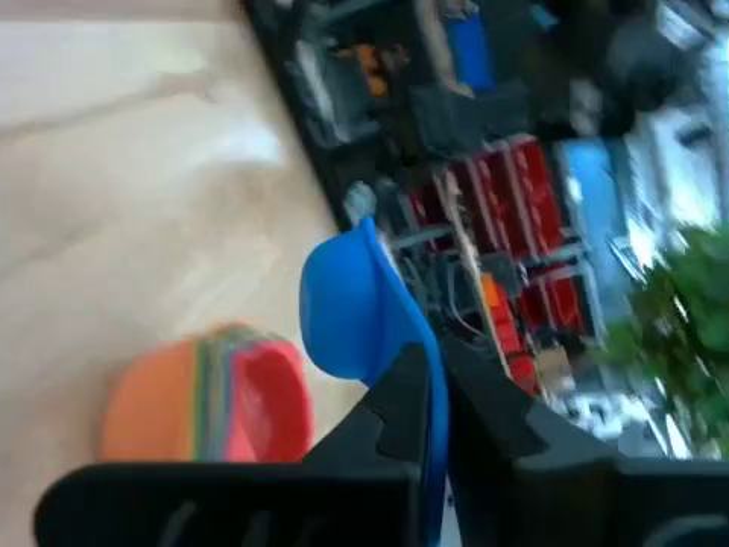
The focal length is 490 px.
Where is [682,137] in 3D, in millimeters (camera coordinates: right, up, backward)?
(2553, 1090, -3867)

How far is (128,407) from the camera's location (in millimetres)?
195

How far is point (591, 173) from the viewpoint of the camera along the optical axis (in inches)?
154.09

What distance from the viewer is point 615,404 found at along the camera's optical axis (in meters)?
3.119

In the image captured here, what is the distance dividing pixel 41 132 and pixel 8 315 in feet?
0.284

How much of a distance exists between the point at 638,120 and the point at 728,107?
4.059 m

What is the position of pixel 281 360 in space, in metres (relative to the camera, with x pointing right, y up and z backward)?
(-0.037, -0.040, -0.224)

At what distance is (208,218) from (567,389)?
12.356 ft

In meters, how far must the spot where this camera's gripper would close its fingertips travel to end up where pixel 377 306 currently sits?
0.027

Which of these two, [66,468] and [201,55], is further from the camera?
[201,55]

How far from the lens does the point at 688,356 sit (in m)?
0.392

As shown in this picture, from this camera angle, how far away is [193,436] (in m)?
0.174

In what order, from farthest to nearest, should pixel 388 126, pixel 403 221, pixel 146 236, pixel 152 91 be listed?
pixel 403 221 > pixel 388 126 > pixel 152 91 > pixel 146 236

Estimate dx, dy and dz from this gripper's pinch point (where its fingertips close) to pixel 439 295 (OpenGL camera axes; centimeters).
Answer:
(57.0, -15.1, -369.2)

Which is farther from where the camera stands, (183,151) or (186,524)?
(183,151)

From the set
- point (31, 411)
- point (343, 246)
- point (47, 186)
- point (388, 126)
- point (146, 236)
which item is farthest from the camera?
point (388, 126)

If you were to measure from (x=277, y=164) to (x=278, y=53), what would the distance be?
0.119 metres

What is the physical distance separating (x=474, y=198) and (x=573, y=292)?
3.863ft

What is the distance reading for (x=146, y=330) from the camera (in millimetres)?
243

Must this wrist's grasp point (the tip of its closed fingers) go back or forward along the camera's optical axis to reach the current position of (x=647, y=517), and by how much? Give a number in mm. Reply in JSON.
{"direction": "back", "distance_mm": 73}

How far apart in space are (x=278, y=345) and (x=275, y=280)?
0.543 feet

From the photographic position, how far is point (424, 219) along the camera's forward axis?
366.4cm

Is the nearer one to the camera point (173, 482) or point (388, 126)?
point (173, 482)

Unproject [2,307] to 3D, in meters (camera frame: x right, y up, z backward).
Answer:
(-0.131, -0.012, -0.180)

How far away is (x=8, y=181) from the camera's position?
19.7cm

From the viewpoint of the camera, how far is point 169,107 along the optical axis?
31.6cm

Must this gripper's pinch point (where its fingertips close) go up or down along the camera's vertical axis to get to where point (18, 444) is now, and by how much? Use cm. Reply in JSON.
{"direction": "down", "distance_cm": 4.0}
